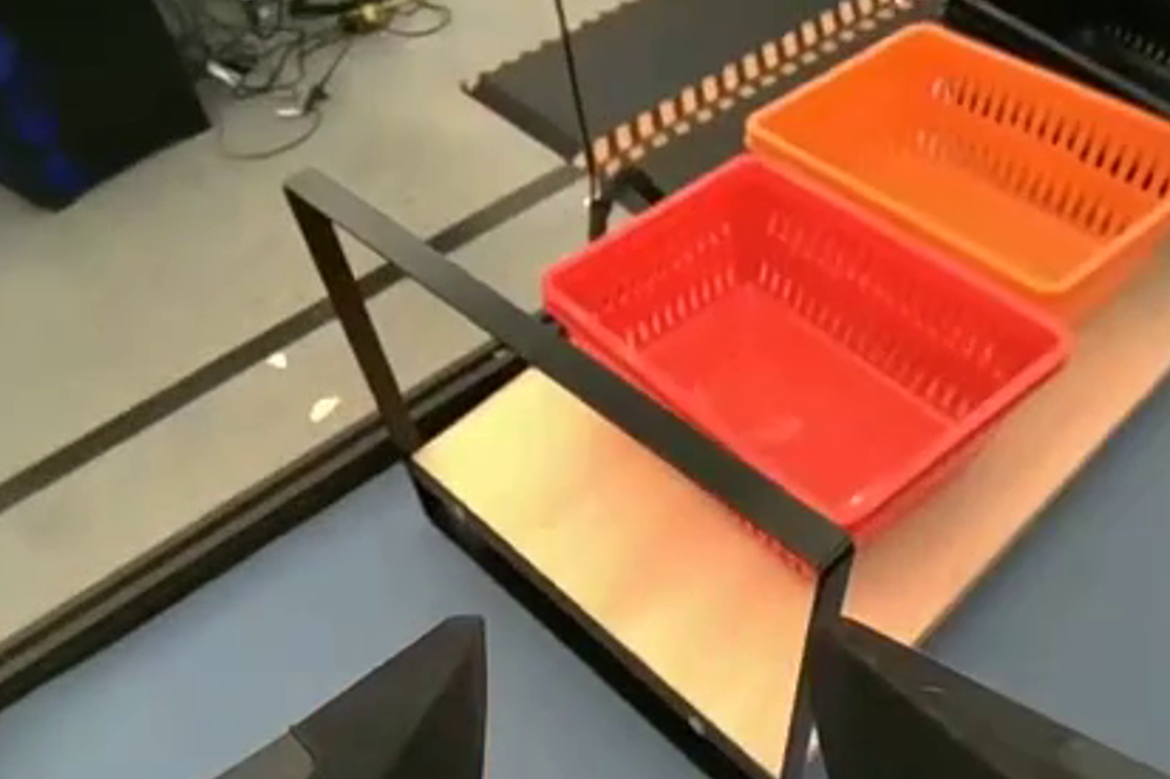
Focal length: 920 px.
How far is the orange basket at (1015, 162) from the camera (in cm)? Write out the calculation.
Physical span ≈ 14.6 cm
Edges: (840, 65), (1161, 240)
Apparent span = √((1161 - 840)² + (240 - 65)²) = 366 px
Distance from the camera = focal length × physical span / apparent span = 920 × 14.6 / 366 = 36.7 cm
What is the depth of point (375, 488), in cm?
43.4
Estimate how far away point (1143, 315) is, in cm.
38.1
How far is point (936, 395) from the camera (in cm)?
34.5
